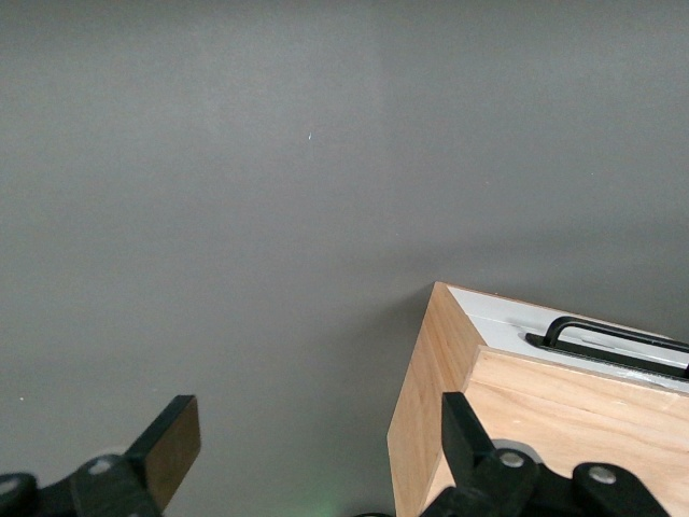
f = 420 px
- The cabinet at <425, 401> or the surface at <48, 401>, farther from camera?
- Looks like the surface at <48, 401>.
